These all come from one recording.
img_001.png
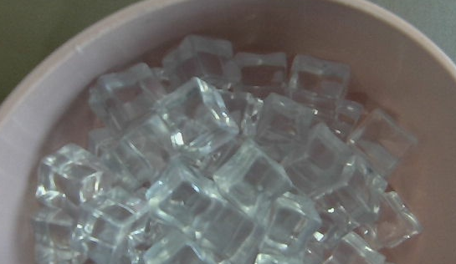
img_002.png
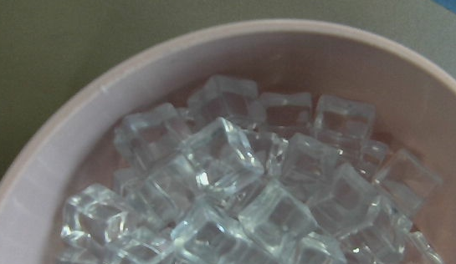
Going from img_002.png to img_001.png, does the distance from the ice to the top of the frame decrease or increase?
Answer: decrease
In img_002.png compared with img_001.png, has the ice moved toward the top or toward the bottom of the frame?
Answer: toward the bottom
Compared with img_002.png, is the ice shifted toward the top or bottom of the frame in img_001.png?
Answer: top
